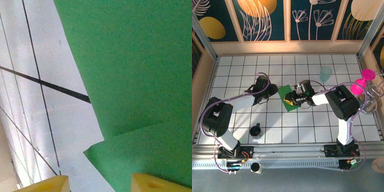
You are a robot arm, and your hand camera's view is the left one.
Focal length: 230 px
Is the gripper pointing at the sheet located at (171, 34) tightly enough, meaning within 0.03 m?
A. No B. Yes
A. No
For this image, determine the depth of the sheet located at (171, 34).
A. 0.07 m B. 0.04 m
A. 0.07 m
